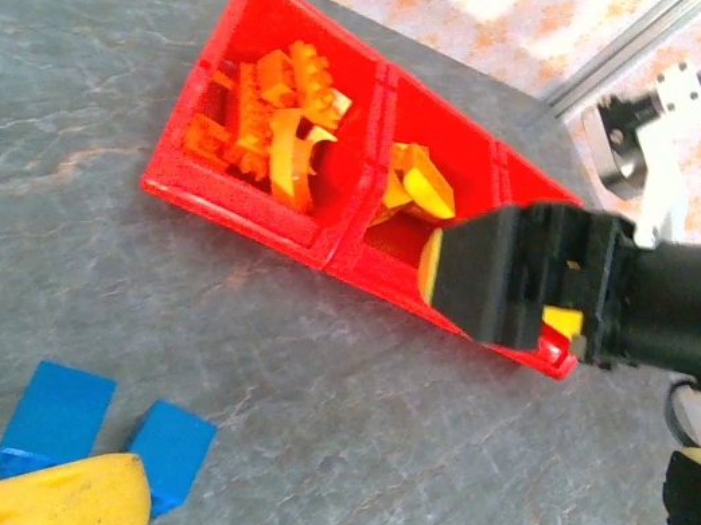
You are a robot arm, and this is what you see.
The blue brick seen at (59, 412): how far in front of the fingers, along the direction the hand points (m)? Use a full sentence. Only counting the approach direction, the blue brick seen at (59, 412) is forward of the fingertip plane by 0.101 meters.
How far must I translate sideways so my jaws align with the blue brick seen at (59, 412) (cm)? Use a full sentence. The lateral move that lines the hand up with the blue brick seen at (59, 412) is 14.2 centimeters left.
